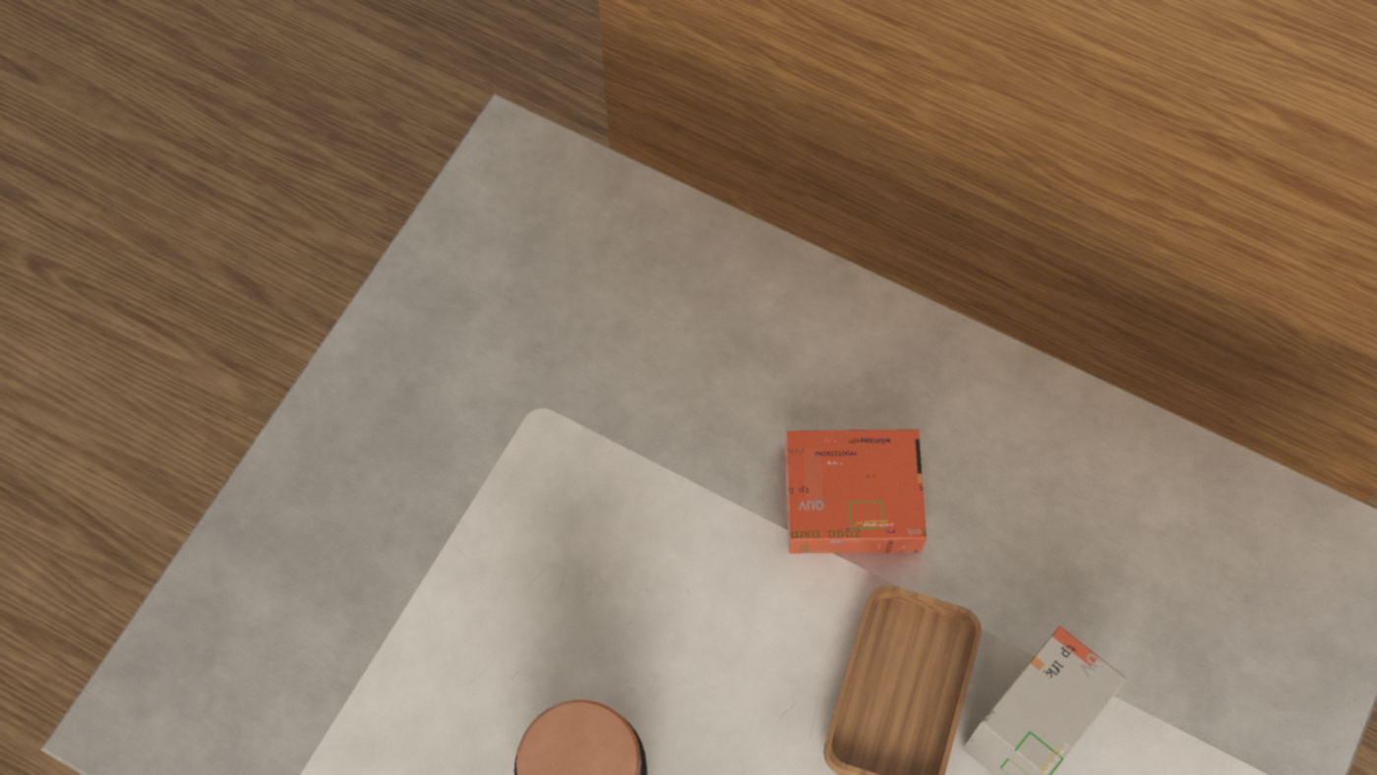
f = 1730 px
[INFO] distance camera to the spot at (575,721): 0.918m
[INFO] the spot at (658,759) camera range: 1.058m
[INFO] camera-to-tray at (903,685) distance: 1.073m
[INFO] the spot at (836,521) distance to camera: 1.090m
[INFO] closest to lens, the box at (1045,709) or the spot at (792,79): the box at (1045,709)
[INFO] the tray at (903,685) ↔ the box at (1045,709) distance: 0.106m
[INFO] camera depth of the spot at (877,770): 1.052m
